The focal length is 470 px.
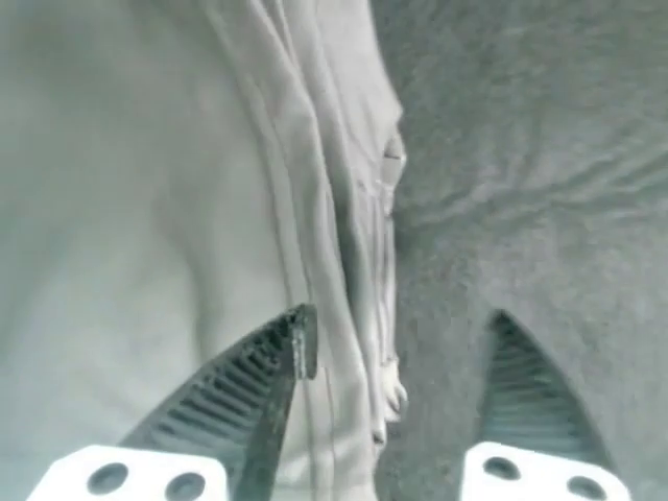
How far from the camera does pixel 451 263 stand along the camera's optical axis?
161 millimetres

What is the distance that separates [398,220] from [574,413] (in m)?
0.088

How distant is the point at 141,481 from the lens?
0.066 metres

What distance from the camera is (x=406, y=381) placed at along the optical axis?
0.567ft

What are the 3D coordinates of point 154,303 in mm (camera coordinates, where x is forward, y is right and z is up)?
(148, -59, -16)

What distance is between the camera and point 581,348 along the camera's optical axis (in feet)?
0.542

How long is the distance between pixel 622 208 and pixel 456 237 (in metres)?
0.053

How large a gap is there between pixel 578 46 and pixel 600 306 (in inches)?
3.33

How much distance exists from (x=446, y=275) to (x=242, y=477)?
0.108 m

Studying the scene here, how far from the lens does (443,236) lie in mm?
159

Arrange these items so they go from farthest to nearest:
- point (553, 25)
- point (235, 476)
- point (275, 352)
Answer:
point (553, 25) > point (275, 352) > point (235, 476)

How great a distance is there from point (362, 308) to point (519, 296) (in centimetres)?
6.2

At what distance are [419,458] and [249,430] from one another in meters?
0.122

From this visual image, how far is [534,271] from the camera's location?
0.524 ft

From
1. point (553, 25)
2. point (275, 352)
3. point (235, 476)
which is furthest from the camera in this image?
point (553, 25)

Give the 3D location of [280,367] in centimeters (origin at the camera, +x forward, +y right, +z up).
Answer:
(9.5, -1.3, -2.4)

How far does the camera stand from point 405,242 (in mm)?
161

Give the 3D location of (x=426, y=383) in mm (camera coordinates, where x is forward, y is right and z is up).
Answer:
(172, 30, -49)

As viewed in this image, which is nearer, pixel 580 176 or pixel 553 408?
pixel 553 408

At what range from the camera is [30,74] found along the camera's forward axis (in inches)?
5.18

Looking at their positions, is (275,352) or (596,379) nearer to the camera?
(275,352)

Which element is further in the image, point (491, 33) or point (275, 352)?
point (491, 33)

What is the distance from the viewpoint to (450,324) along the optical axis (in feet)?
0.546
